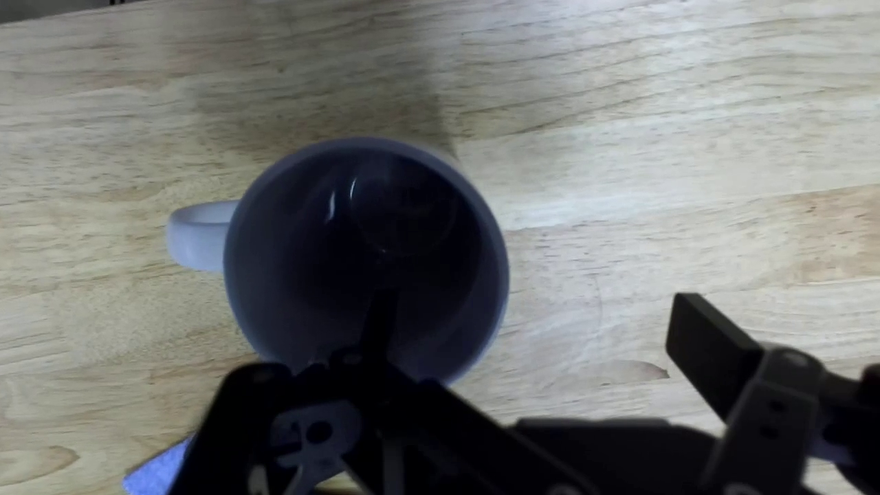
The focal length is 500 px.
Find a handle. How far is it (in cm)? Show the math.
Pixel: (196, 227)
Edge pixels: (189, 268), (205, 203)
Size in the image = sqrt((205 - 189)^2 + (268 - 203)^2) = 67 px
True size: about 2.5 cm
Depth = focal length * true size / size in the image = 500 * 2.5 / 67 = 18.7 cm
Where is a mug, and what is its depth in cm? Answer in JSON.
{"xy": [359, 221], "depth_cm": 26.6}
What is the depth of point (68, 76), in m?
0.26
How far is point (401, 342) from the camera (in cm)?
18.6
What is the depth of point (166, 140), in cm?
26.3
